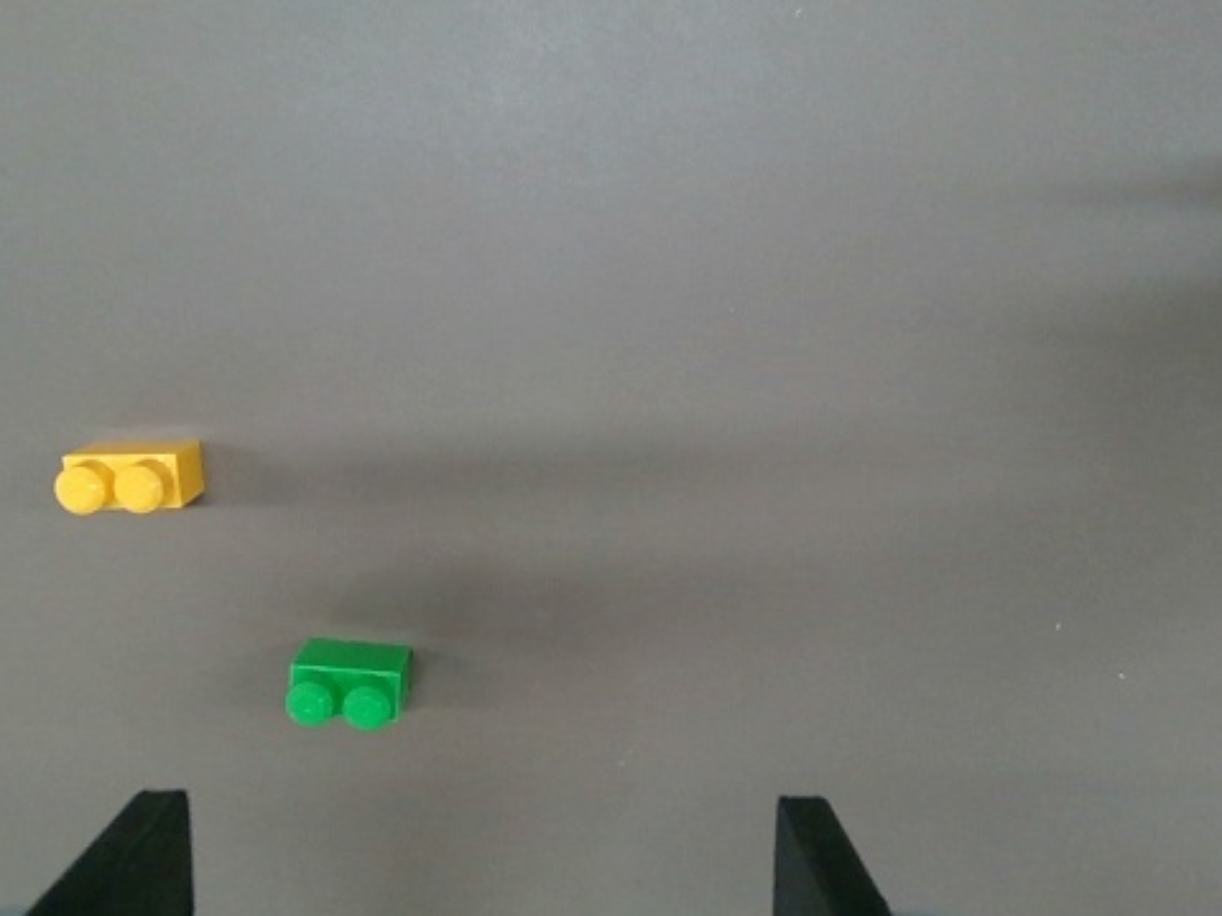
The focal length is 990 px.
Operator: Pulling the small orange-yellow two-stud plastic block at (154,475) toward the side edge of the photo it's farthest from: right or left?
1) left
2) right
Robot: 2) right
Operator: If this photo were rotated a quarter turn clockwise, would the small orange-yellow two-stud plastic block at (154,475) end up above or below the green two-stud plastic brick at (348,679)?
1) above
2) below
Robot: 1) above
